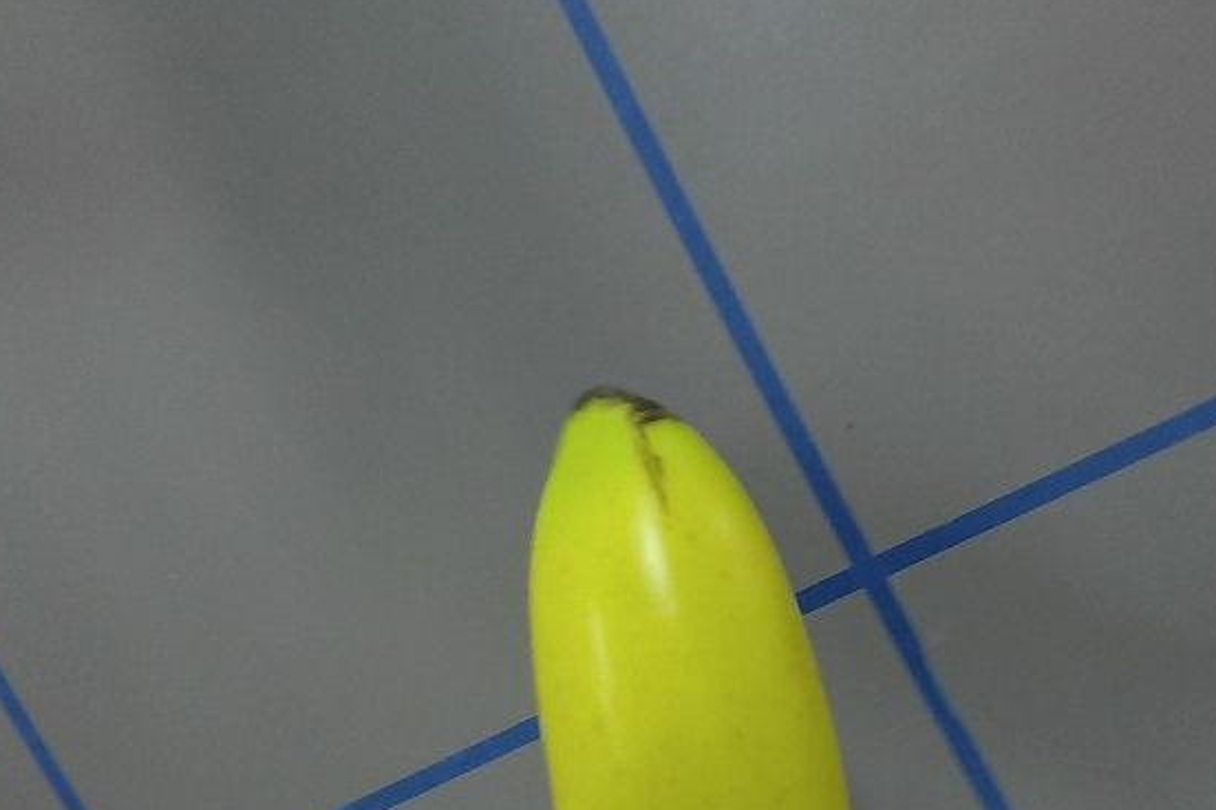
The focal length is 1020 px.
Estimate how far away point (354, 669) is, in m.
0.460
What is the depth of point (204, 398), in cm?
45.3
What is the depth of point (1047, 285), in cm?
38.9
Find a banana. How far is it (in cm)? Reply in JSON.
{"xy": [700, 802], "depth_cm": 13.2}
